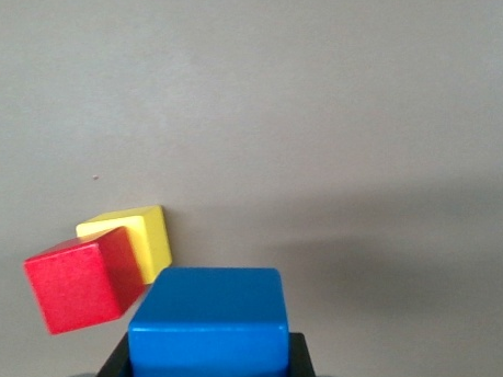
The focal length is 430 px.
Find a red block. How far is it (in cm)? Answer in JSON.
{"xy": [84, 280], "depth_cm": 25.4}
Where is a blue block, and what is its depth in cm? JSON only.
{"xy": [209, 329], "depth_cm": 12.8}
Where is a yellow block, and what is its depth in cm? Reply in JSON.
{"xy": [144, 223], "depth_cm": 29.7}
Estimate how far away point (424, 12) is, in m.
0.303
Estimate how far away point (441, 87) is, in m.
0.310
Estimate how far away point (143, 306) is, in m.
0.141
